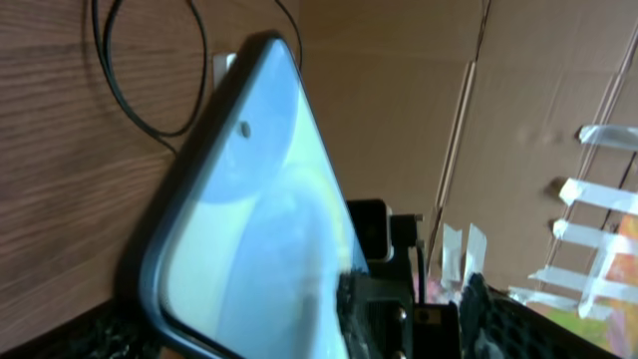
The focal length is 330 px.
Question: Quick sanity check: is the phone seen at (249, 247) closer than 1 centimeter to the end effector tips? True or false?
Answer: False.

